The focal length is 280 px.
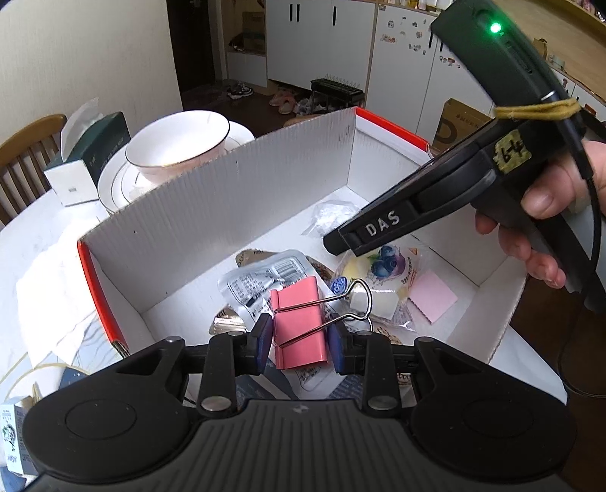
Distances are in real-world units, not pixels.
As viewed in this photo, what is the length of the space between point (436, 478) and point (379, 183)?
0.970 feet

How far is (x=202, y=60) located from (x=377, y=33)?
6.227 feet

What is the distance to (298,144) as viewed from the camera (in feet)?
0.807

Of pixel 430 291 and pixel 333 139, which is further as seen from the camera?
pixel 333 139

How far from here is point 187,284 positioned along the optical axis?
0.251 meters

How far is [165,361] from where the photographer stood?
3.06 inches

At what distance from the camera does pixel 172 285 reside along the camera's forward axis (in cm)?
23.9

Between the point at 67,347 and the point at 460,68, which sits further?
the point at 460,68

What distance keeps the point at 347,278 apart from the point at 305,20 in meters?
2.176

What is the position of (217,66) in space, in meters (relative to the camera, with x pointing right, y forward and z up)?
(-0.883, 2.454, 1.972)

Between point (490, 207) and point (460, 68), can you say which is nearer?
point (490, 207)

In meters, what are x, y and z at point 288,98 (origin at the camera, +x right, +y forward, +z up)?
(-0.100, 2.134, 1.294)

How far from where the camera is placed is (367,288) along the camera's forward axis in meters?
0.209

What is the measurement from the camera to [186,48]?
2.094 m

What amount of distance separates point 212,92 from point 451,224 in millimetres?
2868

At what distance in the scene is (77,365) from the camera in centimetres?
19.1

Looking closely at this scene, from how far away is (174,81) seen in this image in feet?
3.153
